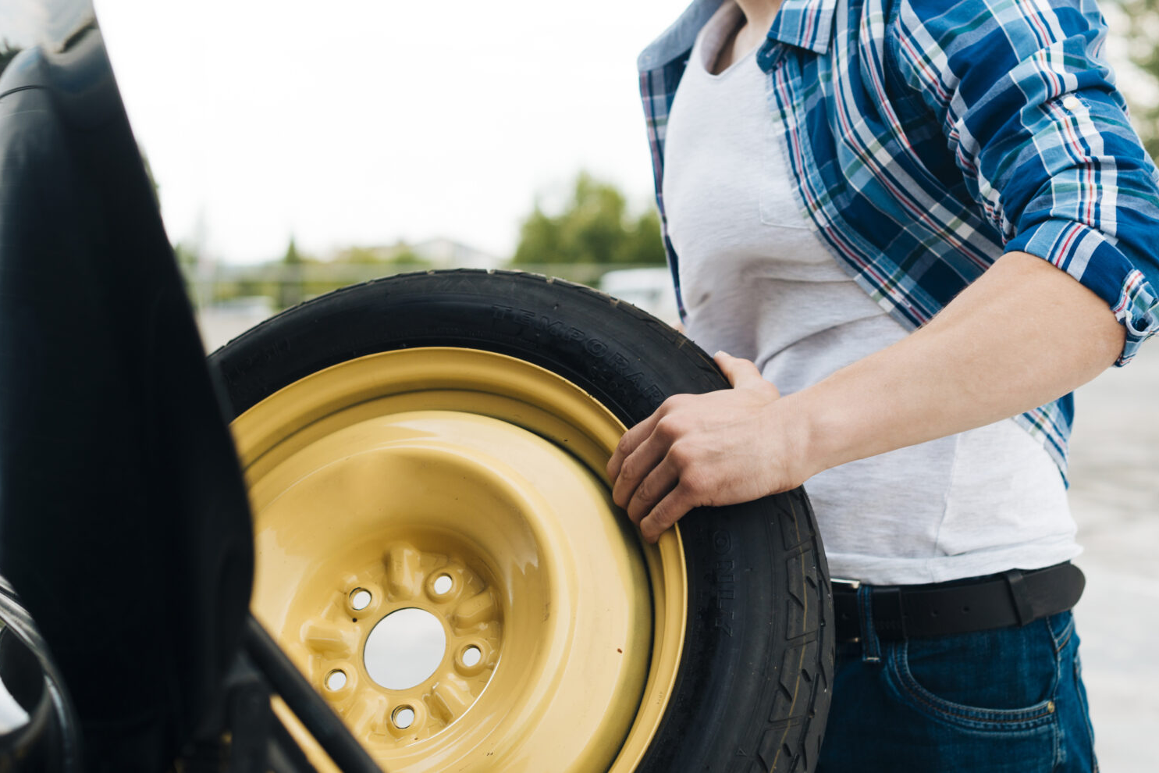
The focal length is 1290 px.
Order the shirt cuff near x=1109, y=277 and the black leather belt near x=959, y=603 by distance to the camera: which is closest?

The shirt cuff.

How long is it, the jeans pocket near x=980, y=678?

~0.17 metres.

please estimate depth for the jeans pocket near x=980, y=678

~1.28 metres.

